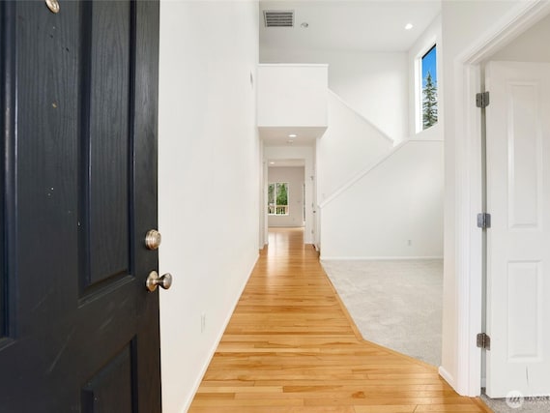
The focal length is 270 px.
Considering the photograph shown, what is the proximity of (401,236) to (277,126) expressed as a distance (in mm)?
3265

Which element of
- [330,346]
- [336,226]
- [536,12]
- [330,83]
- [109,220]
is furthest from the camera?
[330,83]

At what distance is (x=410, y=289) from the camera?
3.47m

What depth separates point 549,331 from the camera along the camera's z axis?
1.53 meters

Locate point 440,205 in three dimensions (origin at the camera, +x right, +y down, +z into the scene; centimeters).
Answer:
(324, -2, 520)

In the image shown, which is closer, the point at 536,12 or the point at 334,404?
the point at 536,12

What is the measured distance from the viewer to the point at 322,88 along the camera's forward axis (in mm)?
5389

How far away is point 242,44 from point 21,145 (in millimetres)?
3607

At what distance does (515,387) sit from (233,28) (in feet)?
12.3

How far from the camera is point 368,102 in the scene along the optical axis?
818cm

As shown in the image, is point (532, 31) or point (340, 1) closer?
point (532, 31)

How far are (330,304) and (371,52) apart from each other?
315 inches

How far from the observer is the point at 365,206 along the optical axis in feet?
17.4

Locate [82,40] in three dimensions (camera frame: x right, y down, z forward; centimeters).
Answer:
(-40, -35, 59)

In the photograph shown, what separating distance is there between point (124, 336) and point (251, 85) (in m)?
4.44

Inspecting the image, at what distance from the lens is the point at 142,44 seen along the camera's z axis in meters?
0.83

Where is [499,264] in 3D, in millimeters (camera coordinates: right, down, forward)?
(1312, 339, 1541)

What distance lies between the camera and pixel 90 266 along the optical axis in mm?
621

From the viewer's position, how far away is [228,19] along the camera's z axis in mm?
2684

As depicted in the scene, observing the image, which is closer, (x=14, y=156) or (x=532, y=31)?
(x=14, y=156)

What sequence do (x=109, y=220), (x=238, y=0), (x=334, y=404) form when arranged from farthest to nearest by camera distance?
(x=238, y=0) → (x=334, y=404) → (x=109, y=220)

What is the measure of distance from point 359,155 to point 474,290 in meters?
5.39

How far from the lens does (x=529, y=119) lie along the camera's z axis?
155cm
